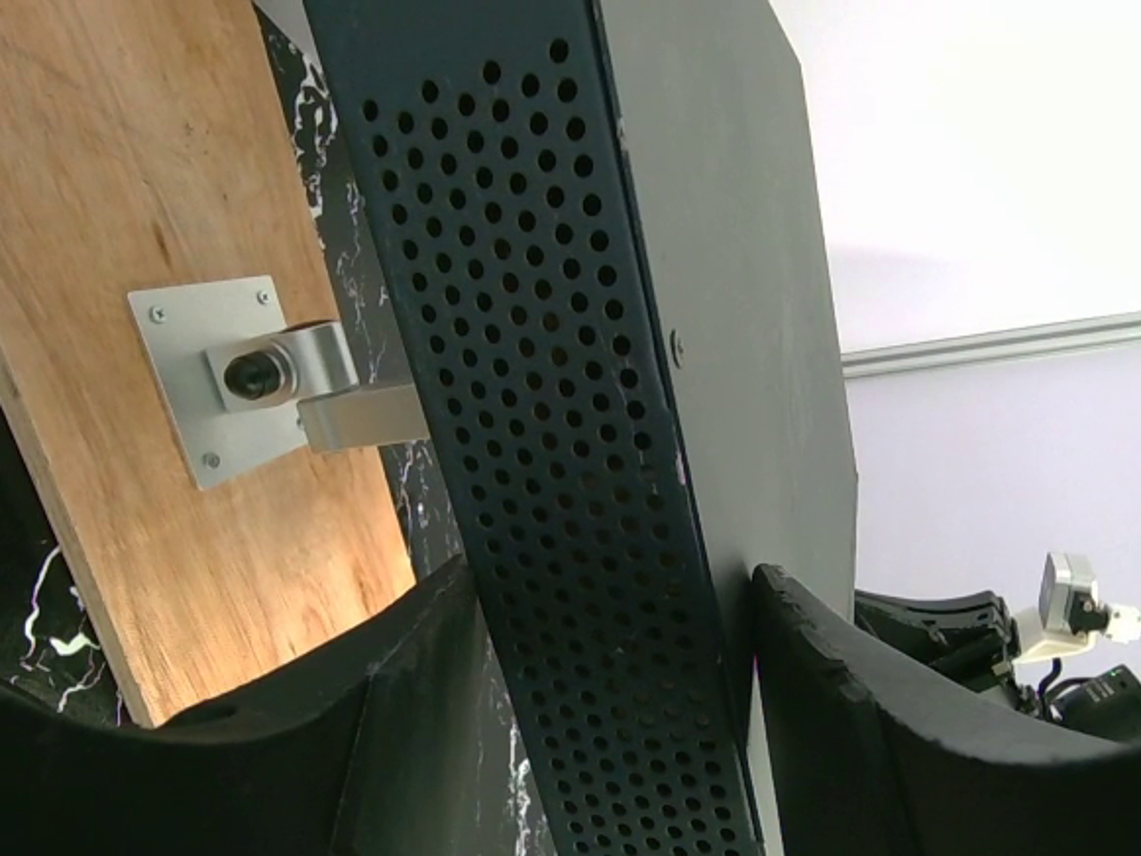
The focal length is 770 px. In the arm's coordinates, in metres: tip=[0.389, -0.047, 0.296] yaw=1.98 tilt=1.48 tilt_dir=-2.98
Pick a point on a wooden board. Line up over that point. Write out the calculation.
Wooden board: pixel (146, 152)
Where the gripper would land: (621, 577)
Offset right in the picture: about 0.043 m, after correcting for the viewing angle (in raw pixels, the point is left of the landing spot)
Offset up in the picture: about 0.257 m
Picture right, in the arm's axes = (cos(yaw), sin(yaw)) = (cos(1.98), sin(1.98)) = (-0.398, 0.917)
Picture up, in the arm's axes = (-sin(yaw), cos(yaw)) = (-0.917, -0.398)
Move = offset right * picture right + offset up * picture up = 0.043 * (-0.398, 0.917) + 0.257 * (-0.917, -0.398) = (-0.253, -0.063) m
New position = tip + move = (0.389, -0.047) + (-0.253, -0.063) = (0.136, -0.110) m
Distance to move = sqrt((-0.253)^2 + (-0.063)^2) = 0.261 m
Lined up before moving (within 0.02 m)? 0.261 >= 0.02, so no
